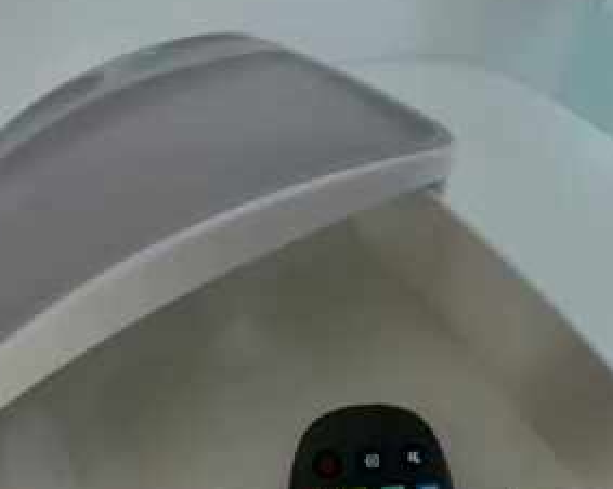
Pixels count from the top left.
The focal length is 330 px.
[request] How far from the camera would you say the point at (x=551, y=100) is? No need to be exact.
[reply] 372 millimetres
[request] Length of the straight line joining the point at (x=235, y=236) and the point at (x=185, y=271)? No need to be exact.
[reply] 15 millimetres
[request] Checking: how far is the point at (x=572, y=271) from my camera right now? No need to be exact.
[reply] 150 millimetres
[request] How much farther from the viewer is the point at (x=568, y=159) than the point at (x=165, y=280)? No need to be exact.
[reply] 166 millimetres
[request] From the point at (x=572, y=271), how far is the point at (x=562, y=178)? No need to be exact.
[reply] 115 millimetres
[request] Guess how far the point at (x=562, y=178) is from the lens. No need to be exact.
[reply] 223 millimetres
[request] how about the point at (x=185, y=271), is it farther than 40 millimetres from the camera
[reply] Yes
[request] I want to know how far the point at (x=235, y=236) is from the camera. No need to be exact.
[reply] 87 millimetres
